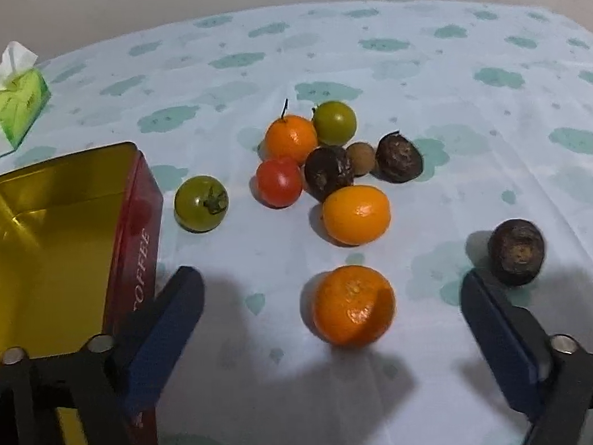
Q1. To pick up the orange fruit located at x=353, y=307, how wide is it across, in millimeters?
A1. 40 millimeters.

